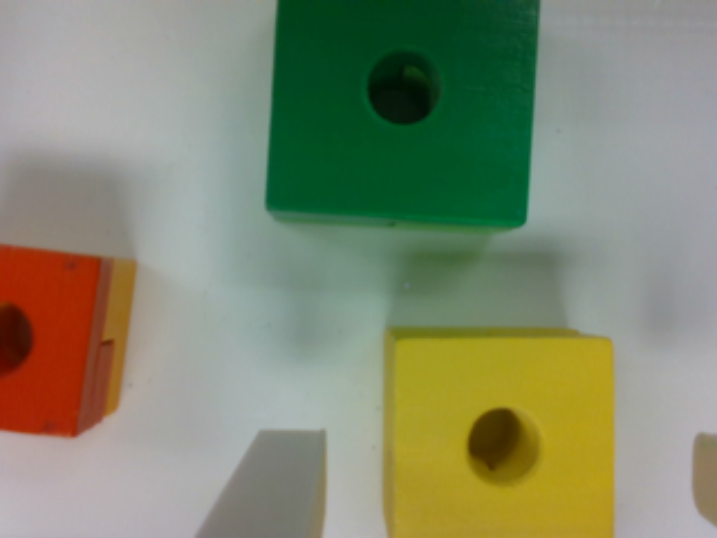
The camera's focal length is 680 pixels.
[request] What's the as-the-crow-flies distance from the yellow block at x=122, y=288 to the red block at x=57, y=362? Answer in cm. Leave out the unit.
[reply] 2.6
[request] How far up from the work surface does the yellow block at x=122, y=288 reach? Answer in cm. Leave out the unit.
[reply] 1.5
